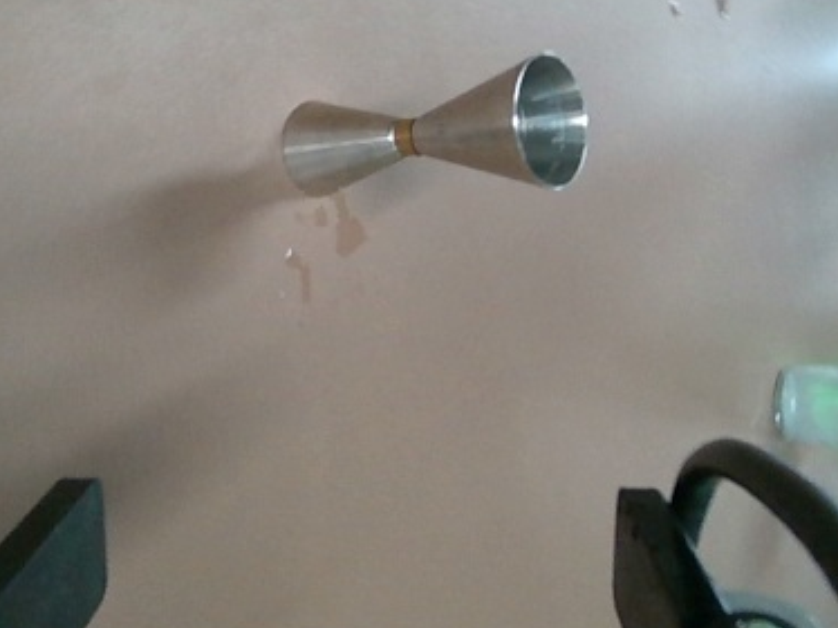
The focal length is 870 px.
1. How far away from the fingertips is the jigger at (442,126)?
18.1 cm
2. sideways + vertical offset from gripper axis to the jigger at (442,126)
right by 2.0 cm, up by 7.5 cm
